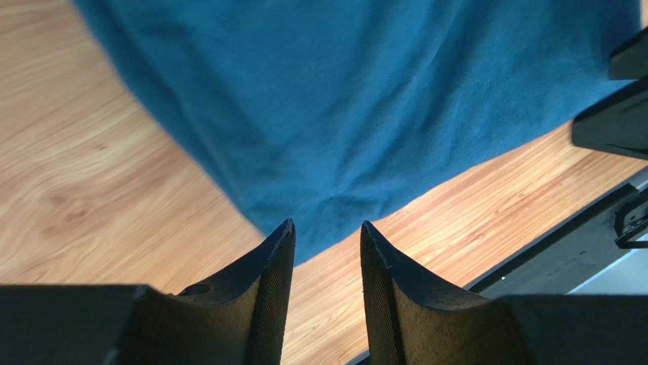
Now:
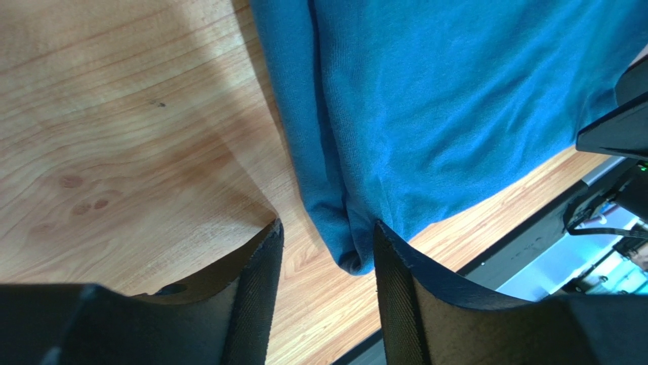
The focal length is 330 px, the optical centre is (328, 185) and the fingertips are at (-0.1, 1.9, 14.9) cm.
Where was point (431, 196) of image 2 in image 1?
[356, 196]
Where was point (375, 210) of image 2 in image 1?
[300, 212]
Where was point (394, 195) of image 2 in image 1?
[317, 199]
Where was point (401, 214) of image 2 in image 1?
[330, 215]
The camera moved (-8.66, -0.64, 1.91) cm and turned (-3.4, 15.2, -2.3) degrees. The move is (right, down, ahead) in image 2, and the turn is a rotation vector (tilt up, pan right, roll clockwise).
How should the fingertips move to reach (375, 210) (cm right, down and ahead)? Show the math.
Same point in image 1: (300, 212)
Lens distortion: small
With the camera's turn undone = (300, 212) rotated by (3.4, -15.2, 2.3) degrees = (207, 190)
Parallax in x = 207 - 375 = -168 px
Pixels from centre = 207 - 328 = -121 px
Depth = (focal length × move right - pixels from centre × move ahead) / parallax = (330 × (-8.66) - (-121) × 1.91) / (-168) = (-2857.8 - (-231.11)) / (-168) = -2626.69 / (-168) = 15.6 cm
Right of the camera = (x - centre x) × depth / focal length = (375 - 328) × 15.6 / 330 = 2.2 cm
Down from the camera = (y - centre y) × depth / focal length = (210 - 185) × 15.6 / 330 = 1.2 cm
From the fingertips = (right, down, depth) - fingertips = (2.2, 1.2, 15.6) - (-0.1, 1.9, 14.9) = (2.3, -0.7, 0.7) cm
Between the fingers? maybe
